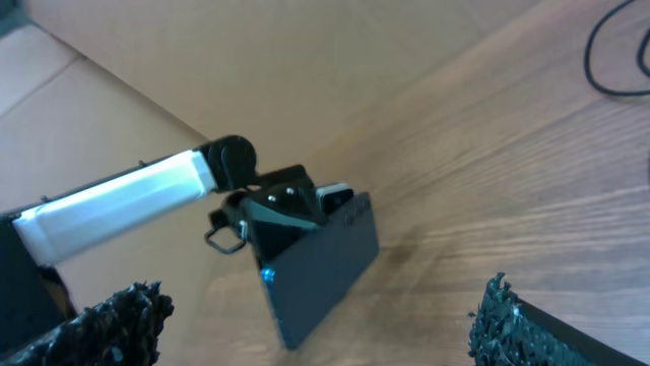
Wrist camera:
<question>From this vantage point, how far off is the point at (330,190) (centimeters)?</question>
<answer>38.5 cm</answer>
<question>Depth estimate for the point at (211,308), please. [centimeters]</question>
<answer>87.0 cm</answer>
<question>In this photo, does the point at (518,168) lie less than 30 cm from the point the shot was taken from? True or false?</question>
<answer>False</answer>
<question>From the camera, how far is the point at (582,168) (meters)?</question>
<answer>0.327 m</answer>
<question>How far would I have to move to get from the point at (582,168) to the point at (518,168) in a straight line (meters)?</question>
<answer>0.065 m</answer>
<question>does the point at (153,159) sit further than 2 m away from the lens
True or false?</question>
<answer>False</answer>
